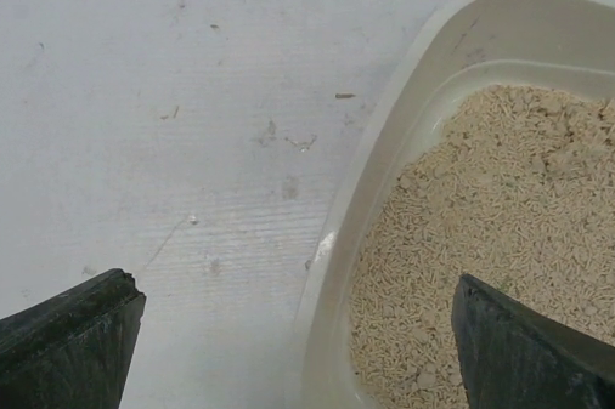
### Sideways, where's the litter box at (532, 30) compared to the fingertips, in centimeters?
12.6 cm right or so.

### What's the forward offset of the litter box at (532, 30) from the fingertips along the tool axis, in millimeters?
Something like 184 mm.

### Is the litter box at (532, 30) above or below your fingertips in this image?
In the image, the litter box at (532, 30) is above the fingertips.

